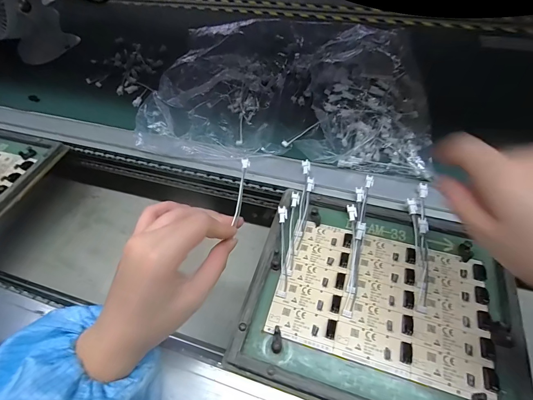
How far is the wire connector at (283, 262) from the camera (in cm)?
31.4
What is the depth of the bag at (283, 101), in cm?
46.8
